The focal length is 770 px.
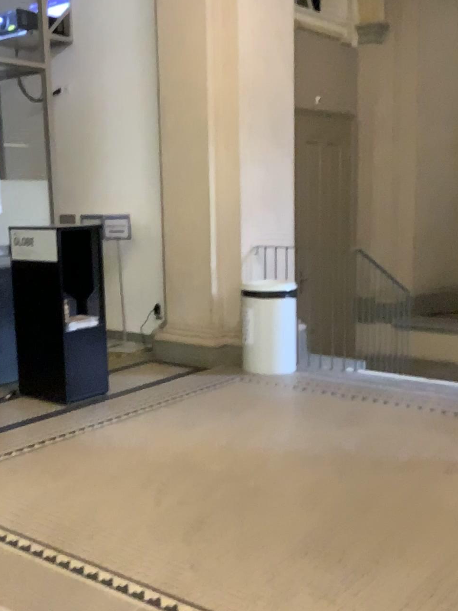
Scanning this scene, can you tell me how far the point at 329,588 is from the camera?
2.80m

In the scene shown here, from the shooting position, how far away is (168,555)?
307 cm

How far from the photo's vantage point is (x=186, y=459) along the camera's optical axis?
4176 millimetres

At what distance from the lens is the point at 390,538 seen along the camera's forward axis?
3205 millimetres

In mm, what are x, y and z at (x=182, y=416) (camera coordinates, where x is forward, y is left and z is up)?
(4957, 301, -720)

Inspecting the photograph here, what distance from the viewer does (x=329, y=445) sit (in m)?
4.40

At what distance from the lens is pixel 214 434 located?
4591 mm

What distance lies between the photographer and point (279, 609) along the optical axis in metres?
2.66

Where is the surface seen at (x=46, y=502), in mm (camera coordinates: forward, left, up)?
(3607, 868, -938)

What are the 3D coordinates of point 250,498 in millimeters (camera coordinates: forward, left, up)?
(3640, -102, -918)

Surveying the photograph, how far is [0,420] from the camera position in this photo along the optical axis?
194 inches

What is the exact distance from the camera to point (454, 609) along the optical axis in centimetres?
265
